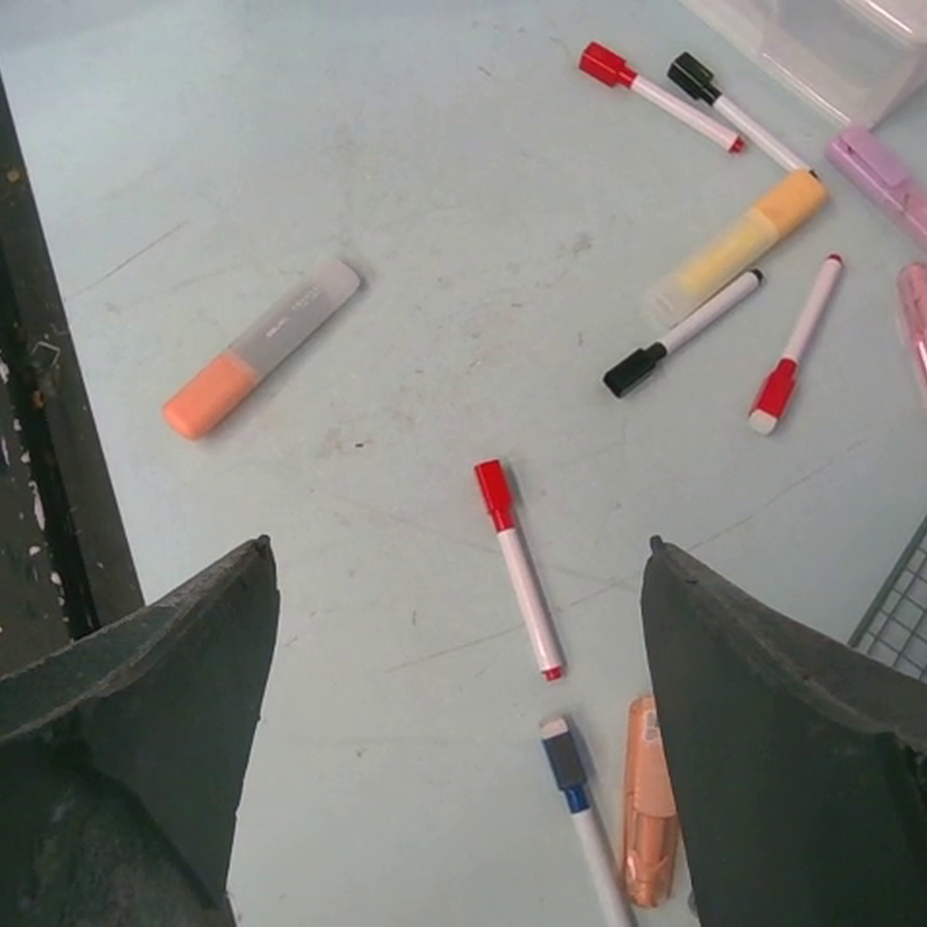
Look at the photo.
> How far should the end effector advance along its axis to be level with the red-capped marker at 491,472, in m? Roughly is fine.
~0.16 m
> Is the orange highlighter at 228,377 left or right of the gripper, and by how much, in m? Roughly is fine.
0.11 m left
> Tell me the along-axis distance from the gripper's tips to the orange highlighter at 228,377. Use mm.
~202 mm
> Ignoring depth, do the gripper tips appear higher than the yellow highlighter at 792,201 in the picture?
no
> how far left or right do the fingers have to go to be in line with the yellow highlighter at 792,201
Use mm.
175 mm right
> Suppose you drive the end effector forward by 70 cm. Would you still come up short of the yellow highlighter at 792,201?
no
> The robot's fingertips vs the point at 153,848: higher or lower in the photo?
higher
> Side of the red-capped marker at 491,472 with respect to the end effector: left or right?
right
